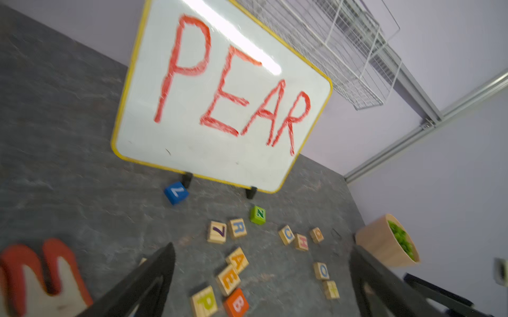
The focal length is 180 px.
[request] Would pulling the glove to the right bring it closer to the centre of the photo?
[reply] Yes.
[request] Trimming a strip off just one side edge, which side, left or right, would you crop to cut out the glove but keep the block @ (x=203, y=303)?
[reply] Left.
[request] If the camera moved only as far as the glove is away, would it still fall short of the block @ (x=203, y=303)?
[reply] Yes.
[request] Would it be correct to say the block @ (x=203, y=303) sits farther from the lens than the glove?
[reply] Yes.
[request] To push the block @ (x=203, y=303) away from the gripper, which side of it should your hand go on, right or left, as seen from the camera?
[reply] Right.
